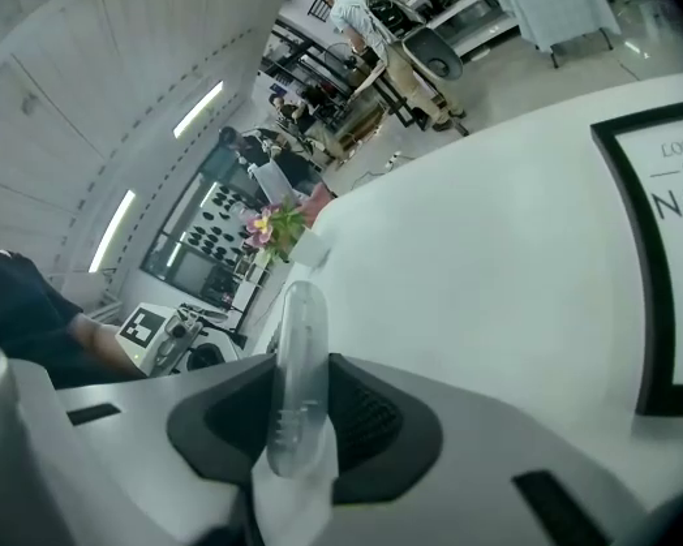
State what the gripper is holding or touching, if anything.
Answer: The gripper seems to be holding a clear, elongated plastic object between its jaws.
What depth would a depth sensor at the camera report for pixel (296, 257) (inches)? Leave out the unit.
Answer: 14.4
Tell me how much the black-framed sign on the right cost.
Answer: The photo can't show what the framed sign cost, so I can't tell.
Estimate the distance from the camera to the spot at (296, 366). Use inches. Leave out the unit.
Answer: 3.6
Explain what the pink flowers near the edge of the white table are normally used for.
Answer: Flowers like these are normally used for decoration.
What distance is pixel (455, 128) from the camera at (inches)? Leave out the unit.
Answer: 55.2
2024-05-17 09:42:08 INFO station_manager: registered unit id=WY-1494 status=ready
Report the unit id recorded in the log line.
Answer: The unit id in the log line is WY-1494.
